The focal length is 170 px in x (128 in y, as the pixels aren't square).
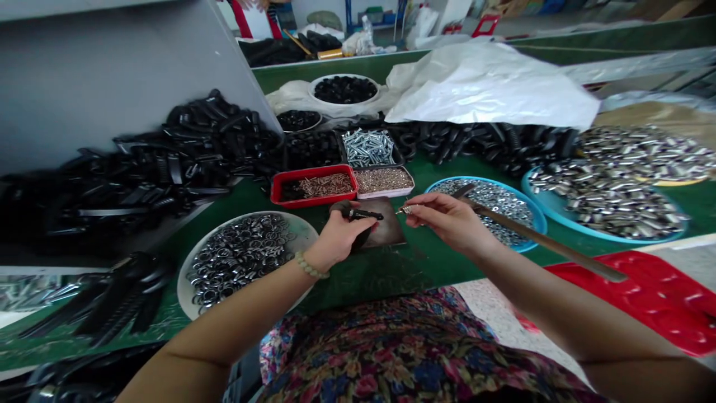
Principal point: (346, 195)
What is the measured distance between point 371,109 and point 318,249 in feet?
2.162

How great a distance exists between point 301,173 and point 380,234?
0.276 m

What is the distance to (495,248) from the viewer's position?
20.7 centimetres

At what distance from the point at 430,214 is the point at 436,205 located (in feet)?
0.125

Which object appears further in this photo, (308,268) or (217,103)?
(217,103)

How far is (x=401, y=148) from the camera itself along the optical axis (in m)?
0.511

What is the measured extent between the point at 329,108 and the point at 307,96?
11.0cm

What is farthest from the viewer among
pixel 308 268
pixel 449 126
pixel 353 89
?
pixel 353 89

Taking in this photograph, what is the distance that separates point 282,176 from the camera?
431mm

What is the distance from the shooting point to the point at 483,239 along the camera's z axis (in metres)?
0.207

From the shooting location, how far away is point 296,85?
64.1cm

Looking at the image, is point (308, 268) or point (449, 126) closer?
point (308, 268)

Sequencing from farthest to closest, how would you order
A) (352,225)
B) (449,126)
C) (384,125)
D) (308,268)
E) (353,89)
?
(353,89)
(384,125)
(449,126)
(352,225)
(308,268)

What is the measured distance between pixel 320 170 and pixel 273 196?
0.144 m

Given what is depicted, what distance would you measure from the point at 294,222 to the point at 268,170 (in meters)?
0.219

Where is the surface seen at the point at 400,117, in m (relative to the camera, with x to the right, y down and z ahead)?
(0.155, -0.297, 0.491)

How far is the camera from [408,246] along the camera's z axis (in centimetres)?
36.6

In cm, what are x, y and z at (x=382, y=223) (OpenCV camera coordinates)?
(8.3, 8.1, 38.7)

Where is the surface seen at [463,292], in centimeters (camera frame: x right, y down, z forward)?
(64.1, 69.1, 92.9)

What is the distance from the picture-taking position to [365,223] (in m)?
0.264

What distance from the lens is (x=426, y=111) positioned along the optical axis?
1.398 feet

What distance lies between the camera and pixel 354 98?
61.2 cm
